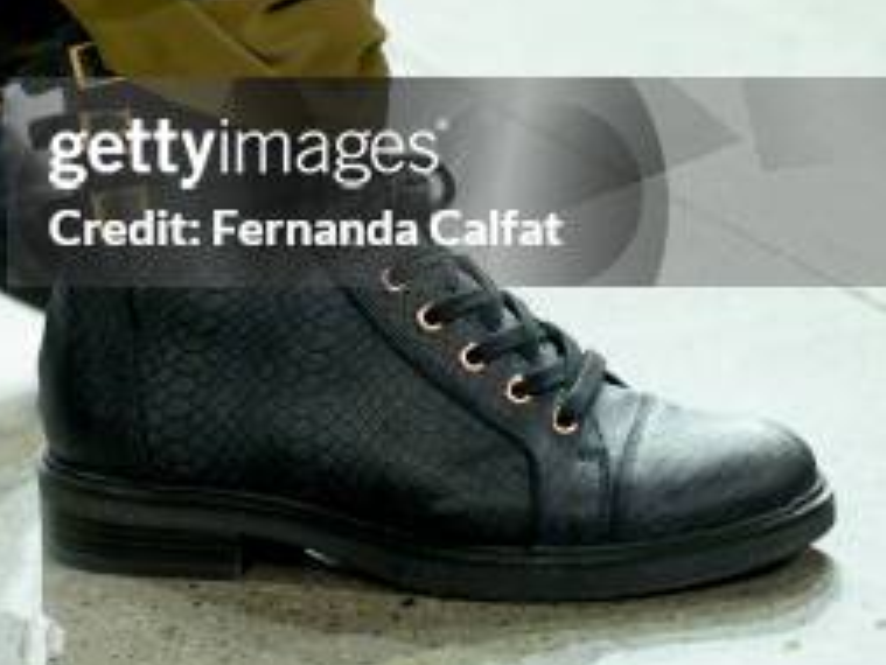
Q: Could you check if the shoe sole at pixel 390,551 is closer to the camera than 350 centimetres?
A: Yes
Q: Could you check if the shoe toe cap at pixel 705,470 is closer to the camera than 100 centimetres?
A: No
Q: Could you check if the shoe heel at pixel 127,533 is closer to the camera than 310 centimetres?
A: Yes
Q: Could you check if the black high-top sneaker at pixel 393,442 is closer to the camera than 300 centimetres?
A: Yes
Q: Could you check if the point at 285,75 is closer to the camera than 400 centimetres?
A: Yes
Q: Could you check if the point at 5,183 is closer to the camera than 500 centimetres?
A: Yes
